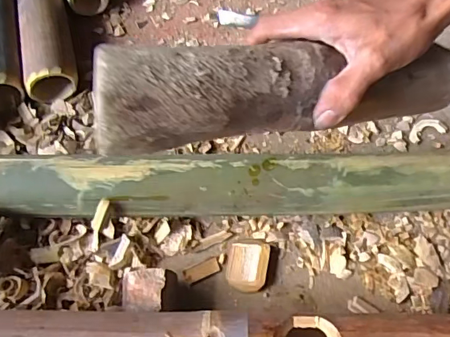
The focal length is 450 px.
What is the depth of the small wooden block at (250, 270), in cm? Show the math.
Edges: (247, 241), (247, 293)
Real size ≈ 5.2 cm
Apparent size = 293 - 241 = 52 px
Distance from the camera = focal length * real size / apparent size = 450 * 5.2 / 52 = 45.0 cm
